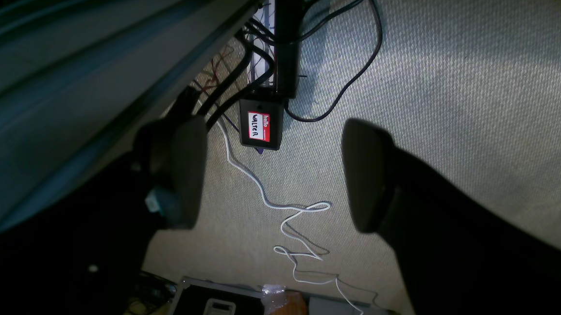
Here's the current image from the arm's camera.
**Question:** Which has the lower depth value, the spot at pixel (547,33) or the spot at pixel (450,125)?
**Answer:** The spot at pixel (547,33)

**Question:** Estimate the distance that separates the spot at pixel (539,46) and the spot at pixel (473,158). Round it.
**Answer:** 10 inches

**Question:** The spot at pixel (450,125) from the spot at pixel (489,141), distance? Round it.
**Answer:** 4 inches

